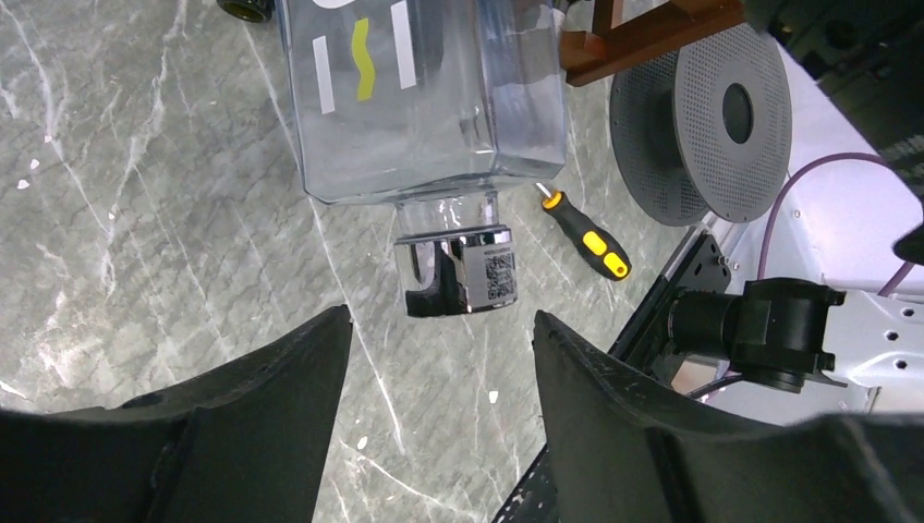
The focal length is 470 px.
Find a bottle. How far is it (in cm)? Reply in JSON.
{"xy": [428, 97], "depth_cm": 10.6}
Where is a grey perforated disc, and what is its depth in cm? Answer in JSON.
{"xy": [736, 169], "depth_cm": 42.1}
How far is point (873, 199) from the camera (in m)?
0.558
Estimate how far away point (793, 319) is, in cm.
36.2
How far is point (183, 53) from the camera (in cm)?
25.0
